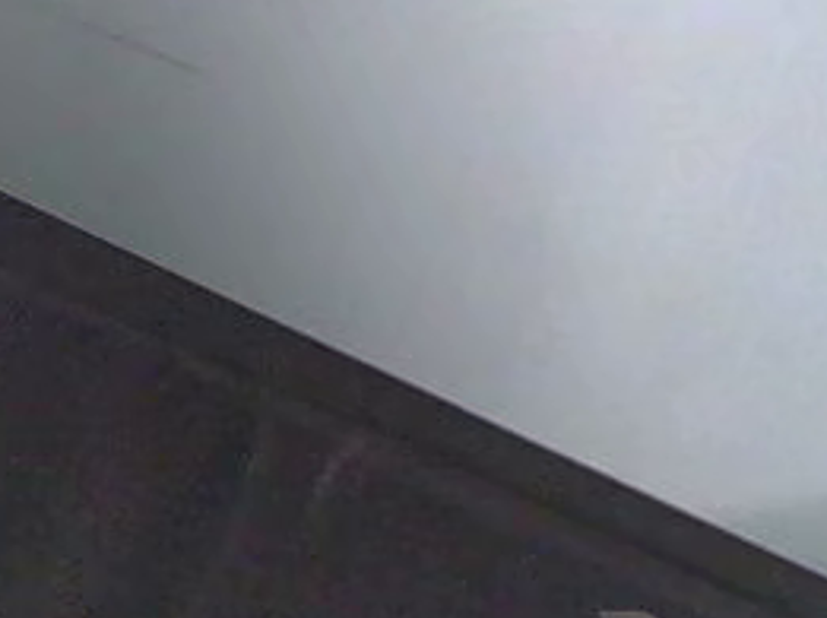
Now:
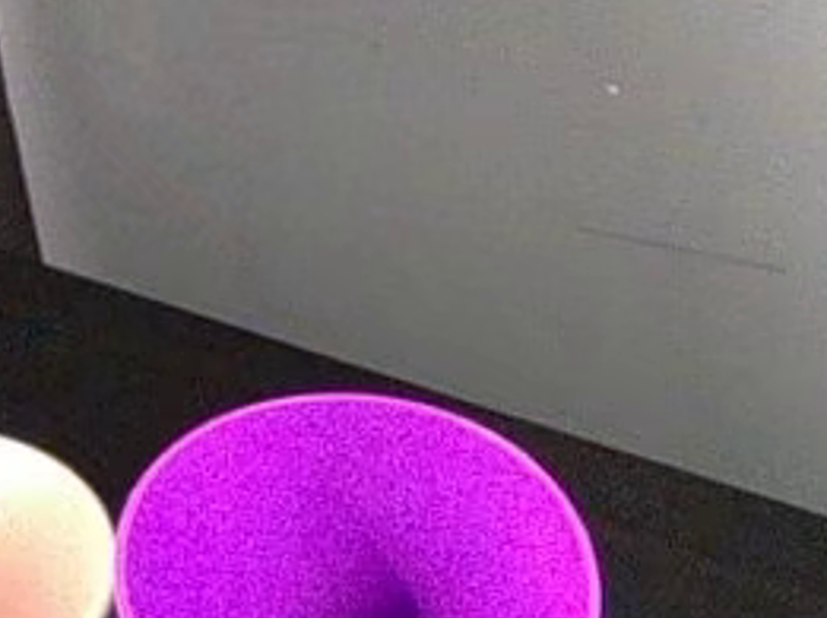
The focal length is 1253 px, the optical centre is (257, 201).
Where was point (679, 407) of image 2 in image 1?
[85, 190]
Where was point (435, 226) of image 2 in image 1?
out of view
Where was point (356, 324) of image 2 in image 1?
out of view
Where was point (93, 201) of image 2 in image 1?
out of view
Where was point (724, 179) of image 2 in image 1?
out of view
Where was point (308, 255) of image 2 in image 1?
out of view
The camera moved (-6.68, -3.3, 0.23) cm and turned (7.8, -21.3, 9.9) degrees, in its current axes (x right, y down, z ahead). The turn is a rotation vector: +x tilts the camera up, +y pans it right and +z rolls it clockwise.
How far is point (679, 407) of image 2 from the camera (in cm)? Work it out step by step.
Same point in image 1: (85, 190)
Lens distortion: small
Without the rotation = (85, 190) rotated by (-7.8, 21.3, -9.9) degrees = (572, 353)
Disparity in x = 572 - 679 = -107 px
Pixels from centre = 572 - 257 = 315 px
Depth = (focal length * move right - pixels from centre * move ahead) / disparity = (1253 * (-6.68) - 315 * 0.23) / (-107) = (-8370.04 - 72.45) / (-107) = -8442.49 / (-107) = 78.9 cm
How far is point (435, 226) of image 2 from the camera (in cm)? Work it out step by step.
Same point in image 1: out of view, so can't triangulate
Depth by eye ~ 83.5 cm
